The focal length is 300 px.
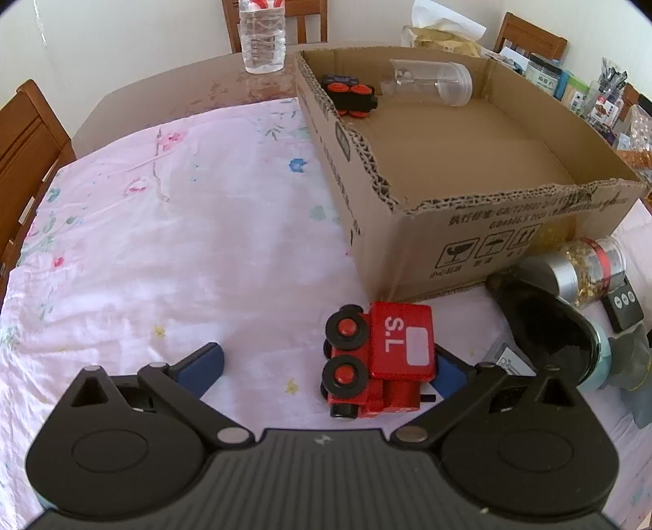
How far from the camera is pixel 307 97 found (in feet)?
0.699

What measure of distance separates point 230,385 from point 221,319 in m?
0.037

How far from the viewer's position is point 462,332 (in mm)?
154

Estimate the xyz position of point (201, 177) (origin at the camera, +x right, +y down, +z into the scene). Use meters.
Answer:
(-0.098, -0.078, 0.223)

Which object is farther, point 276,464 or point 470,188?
point 470,188

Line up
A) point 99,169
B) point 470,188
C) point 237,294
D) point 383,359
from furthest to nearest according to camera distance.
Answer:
point 99,169
point 470,188
point 237,294
point 383,359

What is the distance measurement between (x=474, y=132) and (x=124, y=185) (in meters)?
0.338

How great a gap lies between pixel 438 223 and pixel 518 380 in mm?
64

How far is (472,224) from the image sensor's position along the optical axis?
0.114 metres

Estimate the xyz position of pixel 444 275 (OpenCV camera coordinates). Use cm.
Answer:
(6.2, 0.1, 14.6)

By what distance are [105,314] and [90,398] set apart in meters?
0.111

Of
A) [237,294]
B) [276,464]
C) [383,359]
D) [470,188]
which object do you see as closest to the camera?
[276,464]

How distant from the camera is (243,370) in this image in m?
0.143

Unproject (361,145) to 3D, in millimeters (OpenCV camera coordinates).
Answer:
(17, -55, 122)

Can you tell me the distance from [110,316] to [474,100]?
0.434m

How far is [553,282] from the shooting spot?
12.9 centimetres

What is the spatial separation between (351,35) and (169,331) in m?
1.309

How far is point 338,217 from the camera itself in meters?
0.199

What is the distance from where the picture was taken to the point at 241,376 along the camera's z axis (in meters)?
0.141

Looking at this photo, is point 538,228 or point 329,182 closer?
point 538,228

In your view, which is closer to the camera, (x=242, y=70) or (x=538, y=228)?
(x=538, y=228)

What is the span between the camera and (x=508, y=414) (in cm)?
6.0

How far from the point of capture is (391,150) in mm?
221
